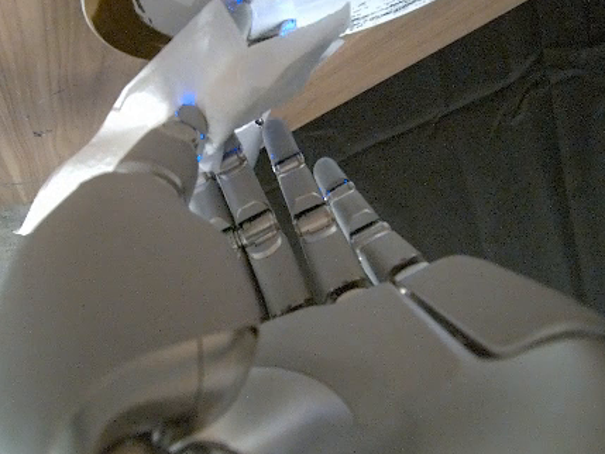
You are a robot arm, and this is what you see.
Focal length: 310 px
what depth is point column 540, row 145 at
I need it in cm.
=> ~41.5 cm
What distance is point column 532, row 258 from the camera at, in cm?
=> ~44.3 cm
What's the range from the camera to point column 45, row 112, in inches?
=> ~12.0 in
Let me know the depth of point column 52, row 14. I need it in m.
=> ~0.190 m
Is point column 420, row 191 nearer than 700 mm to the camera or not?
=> Yes
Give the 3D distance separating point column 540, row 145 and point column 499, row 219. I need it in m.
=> ~0.090 m
